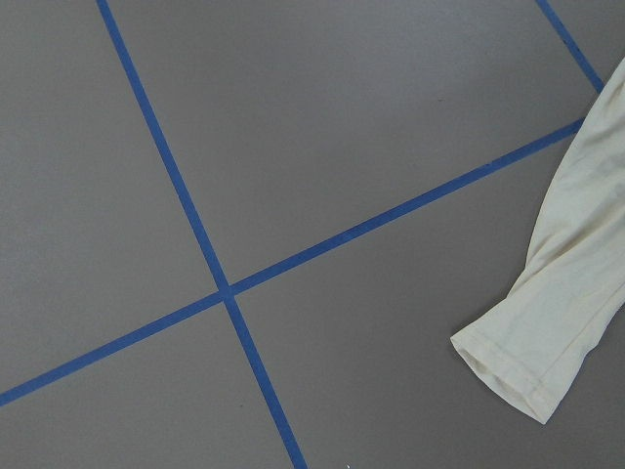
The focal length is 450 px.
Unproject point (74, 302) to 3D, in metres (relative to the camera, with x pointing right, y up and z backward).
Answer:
(-0.209, -0.057, -0.399)

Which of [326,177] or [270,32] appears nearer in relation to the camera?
[326,177]

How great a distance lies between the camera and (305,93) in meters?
0.43

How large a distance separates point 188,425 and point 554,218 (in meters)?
0.36

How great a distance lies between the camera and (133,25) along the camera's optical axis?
456 millimetres

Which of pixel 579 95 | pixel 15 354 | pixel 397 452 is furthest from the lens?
pixel 579 95

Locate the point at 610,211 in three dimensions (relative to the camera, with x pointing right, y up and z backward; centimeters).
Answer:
(25.9, 2.2, -39.3)

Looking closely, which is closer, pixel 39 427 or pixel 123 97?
pixel 39 427

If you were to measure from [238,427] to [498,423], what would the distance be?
0.695ft

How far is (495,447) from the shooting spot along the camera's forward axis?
0.36m

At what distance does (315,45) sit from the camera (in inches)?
17.54

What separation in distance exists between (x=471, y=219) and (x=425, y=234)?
0.04 metres

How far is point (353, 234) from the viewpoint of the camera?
0.41 metres

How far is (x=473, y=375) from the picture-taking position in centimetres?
37.7

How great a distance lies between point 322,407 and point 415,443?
0.08 metres

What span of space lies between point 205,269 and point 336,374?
0.477 feet

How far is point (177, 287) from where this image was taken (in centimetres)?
39.9

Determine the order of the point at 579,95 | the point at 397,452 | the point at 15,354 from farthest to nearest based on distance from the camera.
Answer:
1. the point at 579,95
2. the point at 15,354
3. the point at 397,452

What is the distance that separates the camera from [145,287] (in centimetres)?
40.0

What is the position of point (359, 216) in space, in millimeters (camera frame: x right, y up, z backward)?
(42, 19, -408)

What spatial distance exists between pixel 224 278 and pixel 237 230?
0.149 feet

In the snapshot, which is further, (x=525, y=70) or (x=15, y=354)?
(x=525, y=70)

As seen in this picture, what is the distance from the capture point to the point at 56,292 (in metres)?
0.40
